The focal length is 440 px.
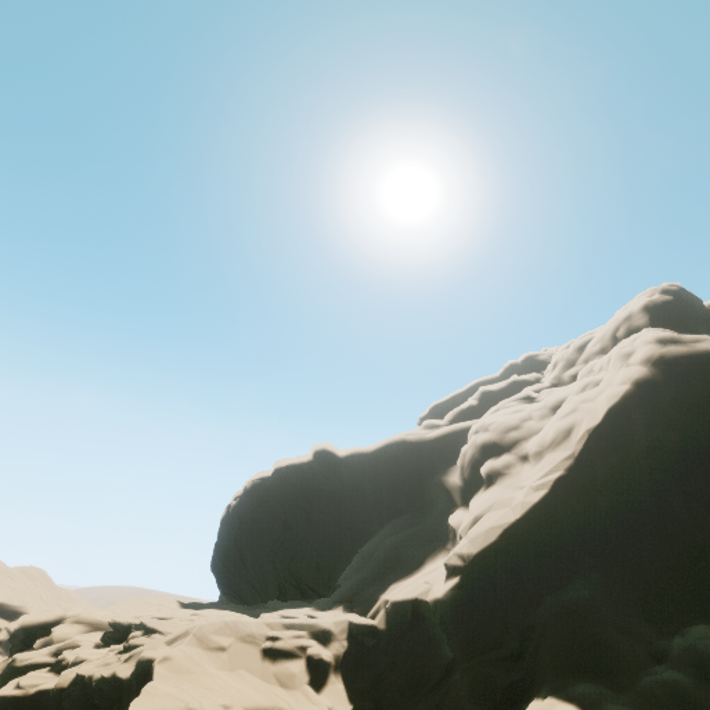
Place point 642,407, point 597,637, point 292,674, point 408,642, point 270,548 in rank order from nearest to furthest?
point 597,637 → point 292,674 → point 408,642 → point 642,407 → point 270,548

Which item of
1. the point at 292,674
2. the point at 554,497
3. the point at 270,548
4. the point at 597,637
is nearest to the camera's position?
the point at 597,637

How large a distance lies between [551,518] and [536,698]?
732cm

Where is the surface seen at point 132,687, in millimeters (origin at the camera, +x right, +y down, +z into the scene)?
(-6812, 10170, 13049)

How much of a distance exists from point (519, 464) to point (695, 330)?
59.0ft

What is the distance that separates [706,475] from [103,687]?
23.1 meters

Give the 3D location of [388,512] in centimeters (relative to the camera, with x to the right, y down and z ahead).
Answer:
(240, 1197, 3339)

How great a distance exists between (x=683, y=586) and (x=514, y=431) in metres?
11.3

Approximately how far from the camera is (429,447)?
111 feet

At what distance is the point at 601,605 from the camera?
15370 mm

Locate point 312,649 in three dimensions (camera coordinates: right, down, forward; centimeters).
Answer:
(-168, 1133, 1679)

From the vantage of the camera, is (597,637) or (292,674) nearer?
(597,637)

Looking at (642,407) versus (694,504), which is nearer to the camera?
(694,504)

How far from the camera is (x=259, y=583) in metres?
36.6

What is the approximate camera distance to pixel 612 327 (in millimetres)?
34388

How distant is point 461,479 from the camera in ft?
89.7

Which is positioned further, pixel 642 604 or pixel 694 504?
pixel 694 504

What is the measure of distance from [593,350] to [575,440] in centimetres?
1676

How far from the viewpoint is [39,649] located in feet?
64.3

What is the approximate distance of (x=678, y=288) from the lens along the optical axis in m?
36.3

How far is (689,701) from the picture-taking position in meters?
11.8

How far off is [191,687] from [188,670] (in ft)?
2.57

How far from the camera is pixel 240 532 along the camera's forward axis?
125 ft
